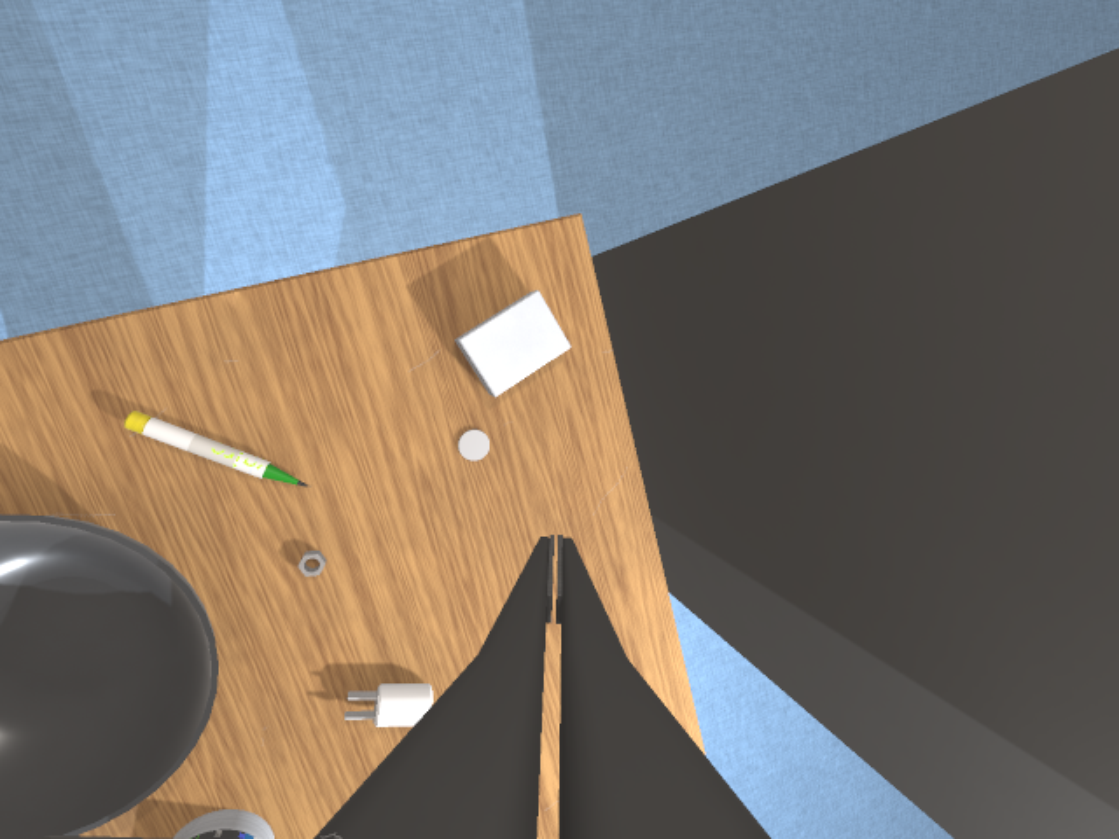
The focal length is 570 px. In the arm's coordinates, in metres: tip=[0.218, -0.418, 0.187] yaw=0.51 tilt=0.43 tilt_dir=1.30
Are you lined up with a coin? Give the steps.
Coin: at (474, 444)
Spot straight below the gripper: (439, 412)
Offset right in the picture ~ 0.021 m
Offset up in the picture ~ -0.020 m
Picture right, in the arm's axes = (cos(yaw), sin(yaw)) = (cos(0.51), sin(0.51)) = (0.873, 0.488)
Picture up, in the arm's axes = (-sin(yaw), cos(yaw)) = (-0.488, 0.873)
Move = offset right * picture right + offset up * picture up = 0.021 * (0.873, 0.488) + (-0.020) * (-0.488, 0.873) = (0.028, -0.007) m
Target = tip + move = (0.218, -0.418) + (0.028, -0.007) = (0.246, -0.425) m
Distance to move = sqrt(0.028**2 + (-0.007)**2) = 0.029 m
Lined up (within 0.02 m)? 0.029 >= 0.02, so no
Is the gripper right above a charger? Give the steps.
Charger: at (394, 705)
Spot straight below the gripper: (439, 412)
Offset right in the picture ~ -0.030 m
Offset up in the picture ~ -0.174 m
Picture right, in the arm's axes = (cos(yaw), sin(yaw)) = (cos(0.51), sin(0.51)) = (0.873, 0.488)
Picture up, in the arm's axes = (-sin(yaw), cos(yaw)) = (-0.488, 0.873)
Move = offset right * picture right + offset up * picture up = -0.030 * (0.873, 0.488) + (-0.174) * (-0.488, 0.873) = (0.059, -0.167) m
Target = tip + move = (0.218, -0.418) + (0.059, -0.167) = (0.277, -0.585) m
Distance to move = sqrt(0.059**2 + (-0.167)**2) = 0.177 m
Lined up (within 0.02 m)? 0.177 >= 0.02, so no
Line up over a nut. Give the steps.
Nut: at (312, 570)
Spot straight below the gripper: (439, 412)
Offset right in the picture ~ -0.074 m
Offset up in the picture ~ -0.091 m
Picture right, in the arm's axes = (cos(yaw), sin(yaw)) = (cos(0.51), sin(0.51)) = (0.873, 0.488)
Picture up, in the arm's axes = (-sin(yaw), cos(yaw)) = (-0.488, 0.873)
Move = offset right * picture right + offset up * picture up = -0.074 * (0.873, 0.488) + (-0.091) * (-0.488, 0.873) = (-0.020, -0.116) m
Target = tip + move = (0.218, -0.418) + (-0.020, -0.116) = (0.198, -0.534) m
Distance to move = sqrt((-0.020)**2 + (-0.116)**2) = 0.118 m
Already lined up (within 0.02 m)? 0.118 >= 0.02, so no
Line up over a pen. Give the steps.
Pen: at (207, 448)
Spot straight below the gripper: (439, 412)
Offset right in the picture ~ -0.123 m
Offset up in the picture ~ -0.016 m
Picture right, in the arm's axes = (cos(yaw), sin(yaw)) = (cos(0.51), sin(0.51)) = (0.873, 0.488)
Picture up, in the arm's axes = (-sin(yaw), cos(yaw)) = (-0.488, 0.873)
Move = offset right * picture right + offset up * picture up = -0.123 * (0.873, 0.488) + (-0.016) * (-0.488, 0.873) = (-0.100, -0.074) m
Target = tip + move = (0.218, -0.418) + (-0.100, -0.074) = (0.118, -0.492) m
Distance to move = sqrt((-0.100)**2 + (-0.074)**2) = 0.124 m
Already lined up (within 0.02 m)? 0.124 >= 0.02, so no
